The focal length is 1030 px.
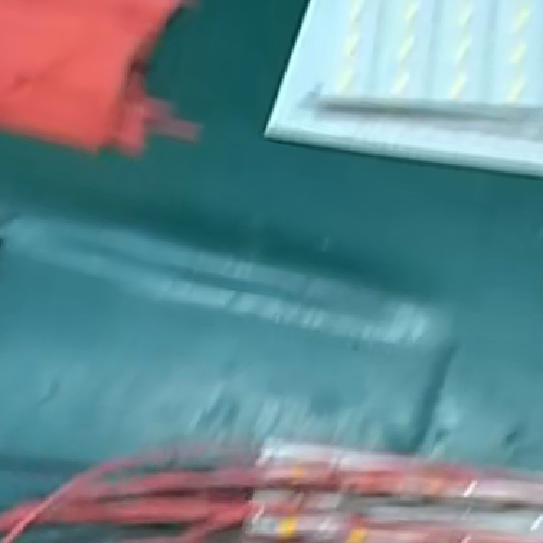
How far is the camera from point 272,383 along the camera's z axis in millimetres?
386

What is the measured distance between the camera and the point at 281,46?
465 millimetres

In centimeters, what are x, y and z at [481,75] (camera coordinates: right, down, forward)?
(8.8, -8.2, 42.9)

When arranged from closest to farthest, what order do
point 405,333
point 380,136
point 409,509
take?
point 409,509, point 405,333, point 380,136

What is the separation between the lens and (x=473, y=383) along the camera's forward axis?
0.37m

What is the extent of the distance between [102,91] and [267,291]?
0.12 metres

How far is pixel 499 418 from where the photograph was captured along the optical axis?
1.187 feet

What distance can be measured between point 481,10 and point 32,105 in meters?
0.20

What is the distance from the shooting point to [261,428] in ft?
1.24

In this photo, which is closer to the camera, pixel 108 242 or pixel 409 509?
pixel 409 509

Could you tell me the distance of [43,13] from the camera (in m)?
0.49

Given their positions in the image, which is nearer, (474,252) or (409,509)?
(409,509)

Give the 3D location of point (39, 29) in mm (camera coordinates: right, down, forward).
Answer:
(-102, -107, 482)

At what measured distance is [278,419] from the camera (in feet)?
1.24

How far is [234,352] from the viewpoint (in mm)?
395

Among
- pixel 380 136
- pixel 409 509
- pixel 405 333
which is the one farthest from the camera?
pixel 380 136

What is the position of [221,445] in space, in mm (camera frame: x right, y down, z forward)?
(-18, 64, 376)

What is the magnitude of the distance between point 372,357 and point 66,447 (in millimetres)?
118

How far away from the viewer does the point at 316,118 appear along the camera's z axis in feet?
1.43

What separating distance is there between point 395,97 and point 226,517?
18.7 cm

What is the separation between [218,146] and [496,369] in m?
0.15

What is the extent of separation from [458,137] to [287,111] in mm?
74
